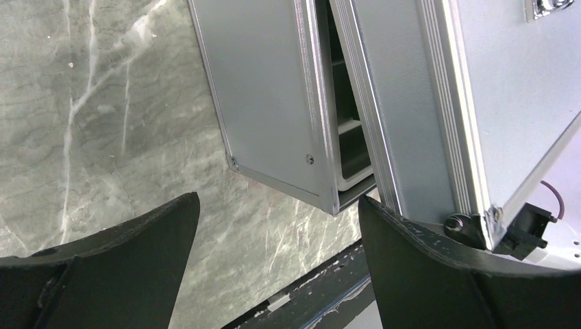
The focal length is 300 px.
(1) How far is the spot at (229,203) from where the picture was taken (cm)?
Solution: About 25.9 centimeters.
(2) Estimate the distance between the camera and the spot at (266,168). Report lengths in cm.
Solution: About 20.3 centimeters.
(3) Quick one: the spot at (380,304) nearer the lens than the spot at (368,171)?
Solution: Yes.
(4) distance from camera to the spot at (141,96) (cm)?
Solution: About 19.7 centimeters.
